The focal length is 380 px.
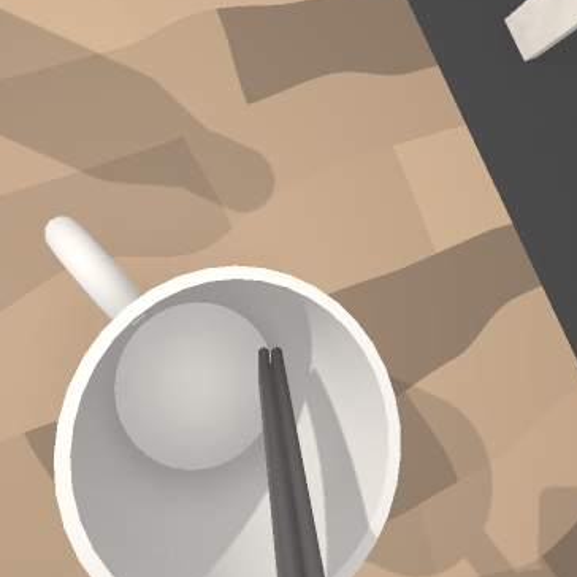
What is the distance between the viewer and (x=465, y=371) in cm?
21.1

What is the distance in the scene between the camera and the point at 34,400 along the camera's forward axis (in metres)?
0.140

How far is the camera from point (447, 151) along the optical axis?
0.223m

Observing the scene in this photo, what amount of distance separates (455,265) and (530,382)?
7.2 centimetres

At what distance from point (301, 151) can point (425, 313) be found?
0.103 m

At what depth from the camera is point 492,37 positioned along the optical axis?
4.691 feet

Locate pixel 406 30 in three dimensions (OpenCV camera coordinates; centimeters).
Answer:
(6.5, -14.8, 22.3)

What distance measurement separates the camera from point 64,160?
0.152 m

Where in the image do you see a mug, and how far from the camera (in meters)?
(203, 443), 0.159 meters

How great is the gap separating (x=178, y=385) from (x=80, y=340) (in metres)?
0.046

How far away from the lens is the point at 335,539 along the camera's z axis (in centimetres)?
9.4

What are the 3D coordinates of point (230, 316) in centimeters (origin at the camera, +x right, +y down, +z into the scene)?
(-2.7, 1.2, 16.8)

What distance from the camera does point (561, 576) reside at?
8.52 inches

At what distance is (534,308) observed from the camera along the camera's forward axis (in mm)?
230
